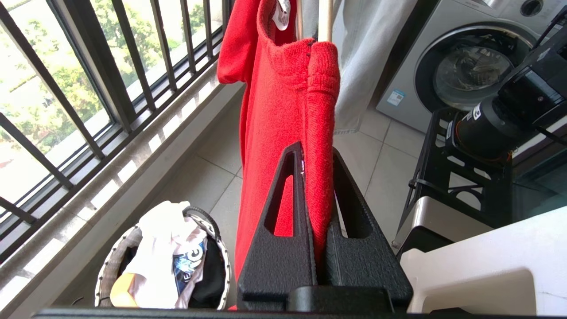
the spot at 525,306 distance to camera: 24.2 cm
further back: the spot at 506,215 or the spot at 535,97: the spot at 506,215
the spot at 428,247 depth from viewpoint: 40.2 cm
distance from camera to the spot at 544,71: 37.6 cm
